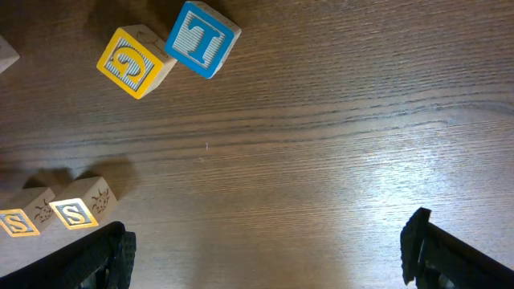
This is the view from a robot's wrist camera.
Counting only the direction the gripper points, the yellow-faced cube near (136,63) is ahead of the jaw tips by 3.4 in.
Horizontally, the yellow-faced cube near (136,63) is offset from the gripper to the left.
